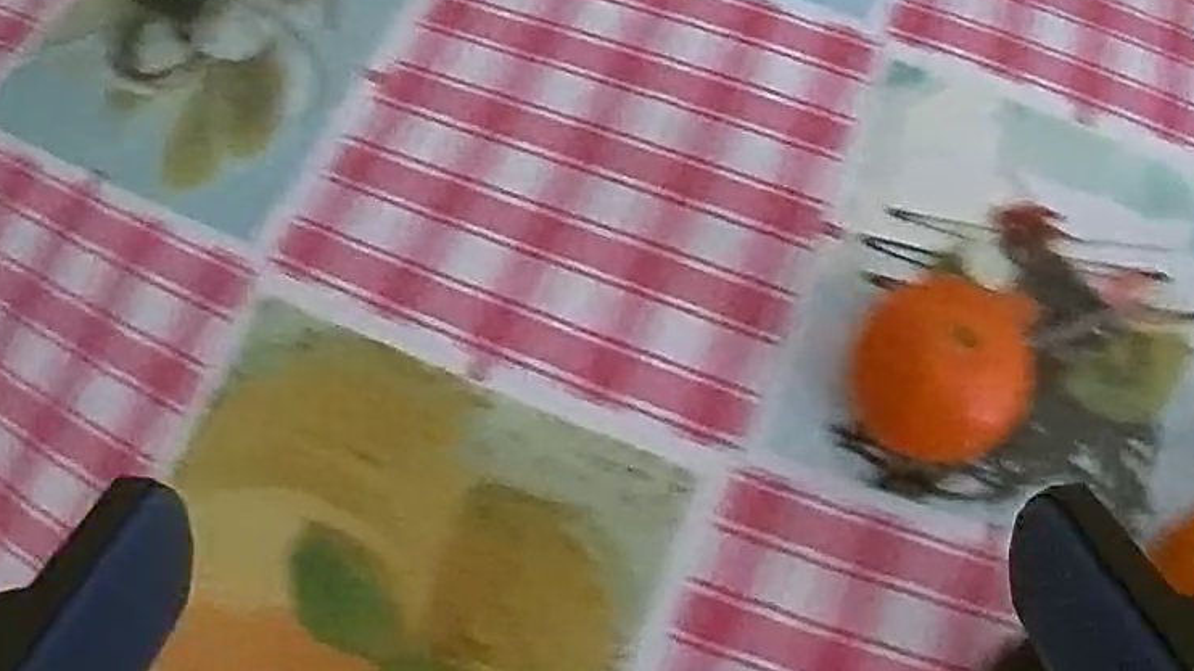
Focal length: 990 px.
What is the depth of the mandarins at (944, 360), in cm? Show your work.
Physical size ~ 4.0 cm
Edge pixels: (909, 461), (973, 280)
Apparent size = sqrt((973 - 909)**2 + (461 - 280)**2) = 192 px
Distance from the camera = focal length * physical size / apparent size = 990 * 4.0 / 192 = 20.6 cm
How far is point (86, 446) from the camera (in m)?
0.216
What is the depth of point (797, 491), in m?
0.208
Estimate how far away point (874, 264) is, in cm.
23.4
